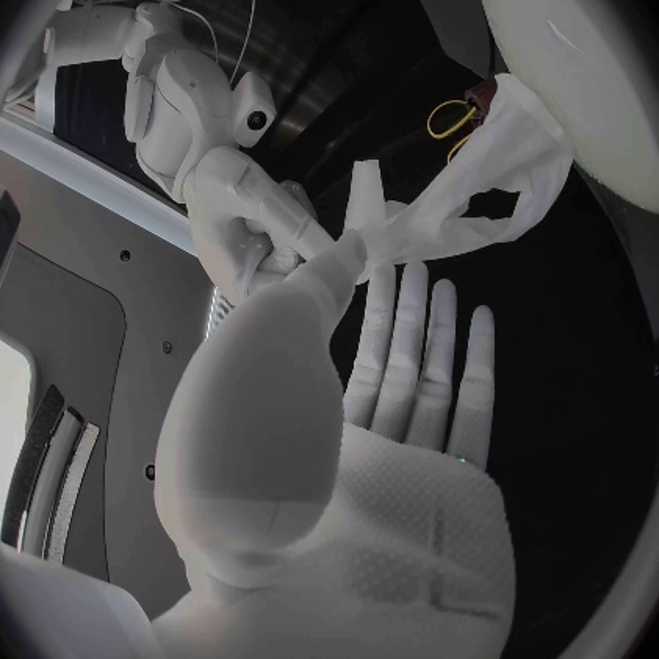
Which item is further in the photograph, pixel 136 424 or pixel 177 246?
pixel 177 246

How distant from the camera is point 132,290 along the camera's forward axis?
0.89 meters

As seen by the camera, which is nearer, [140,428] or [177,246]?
[140,428]

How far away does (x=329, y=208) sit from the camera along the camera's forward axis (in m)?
1.04

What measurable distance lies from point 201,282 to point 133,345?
55.6cm

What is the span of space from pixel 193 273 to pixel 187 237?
23.0 cm

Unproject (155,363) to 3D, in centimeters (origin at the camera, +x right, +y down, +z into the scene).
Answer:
(-96.3, 15.8, 93.6)

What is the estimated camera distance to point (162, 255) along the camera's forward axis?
1065 millimetres

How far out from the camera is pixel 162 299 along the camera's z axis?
1.03m

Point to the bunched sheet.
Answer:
(414, 230)

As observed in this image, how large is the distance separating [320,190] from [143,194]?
1.22m

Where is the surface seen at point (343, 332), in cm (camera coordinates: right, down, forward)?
(5.3, 1.0, 79.6)

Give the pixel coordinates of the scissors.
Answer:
(448, 115)

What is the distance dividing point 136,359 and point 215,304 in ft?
1.92

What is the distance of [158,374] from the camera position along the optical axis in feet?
3.07

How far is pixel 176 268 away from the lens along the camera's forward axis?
3.720ft

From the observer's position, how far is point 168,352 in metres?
1.00

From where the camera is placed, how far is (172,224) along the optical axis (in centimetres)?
115.1
